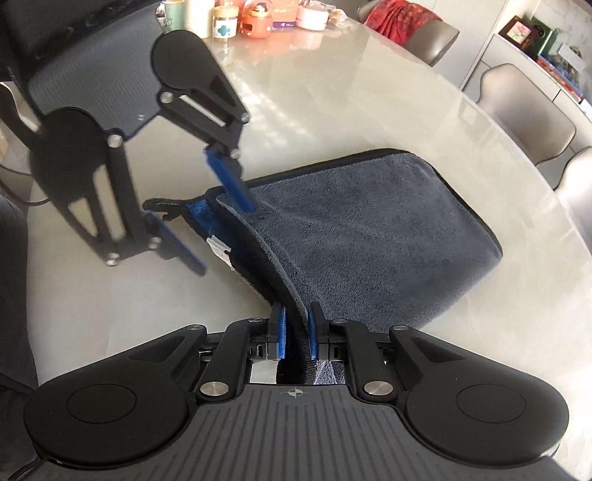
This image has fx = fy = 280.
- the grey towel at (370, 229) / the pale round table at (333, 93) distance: 25.3 centimeters
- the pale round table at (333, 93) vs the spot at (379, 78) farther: The spot at (379, 78)
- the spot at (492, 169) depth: 36.6 centimeters
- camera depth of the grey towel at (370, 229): 23.0 centimeters
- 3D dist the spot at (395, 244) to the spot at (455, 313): 9.0 centimeters
